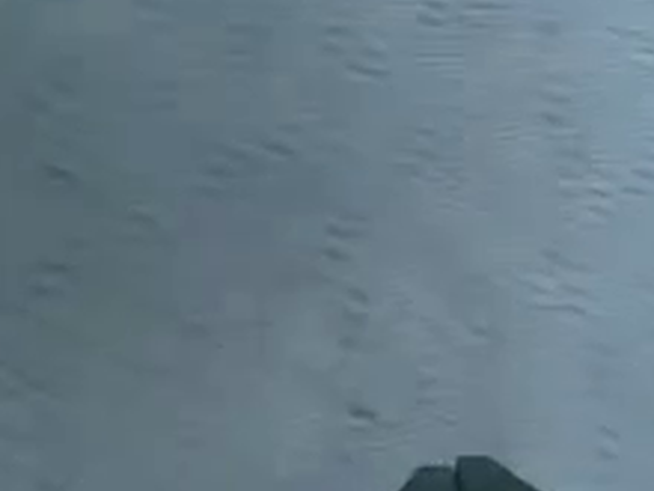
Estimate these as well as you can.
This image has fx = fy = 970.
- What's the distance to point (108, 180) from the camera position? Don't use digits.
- twenty-two centimetres
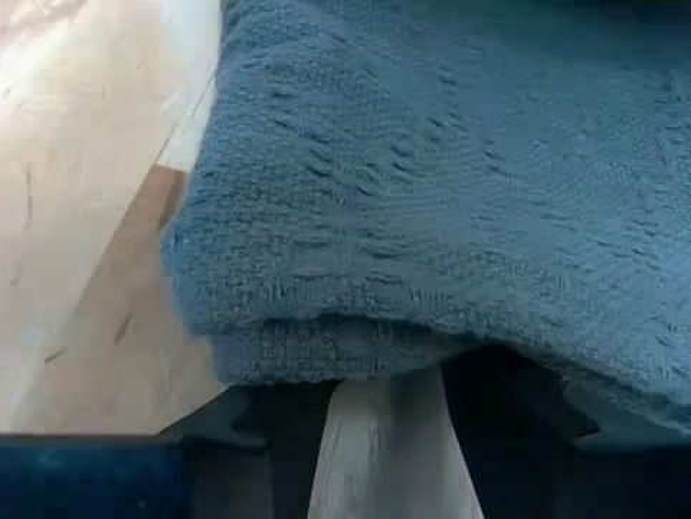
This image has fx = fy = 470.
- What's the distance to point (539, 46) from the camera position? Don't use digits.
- thirteen centimetres
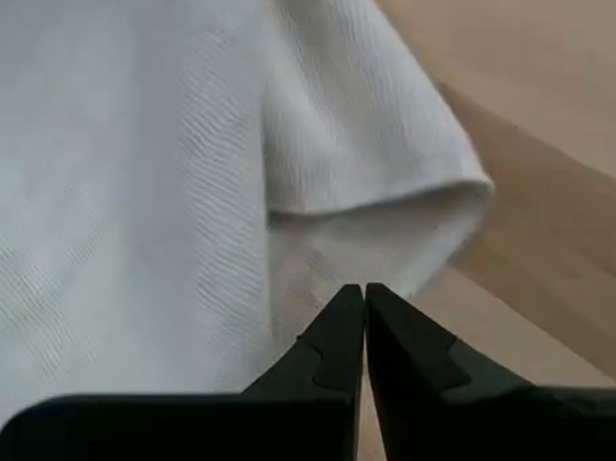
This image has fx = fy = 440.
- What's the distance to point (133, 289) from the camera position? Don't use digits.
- sixteen centimetres
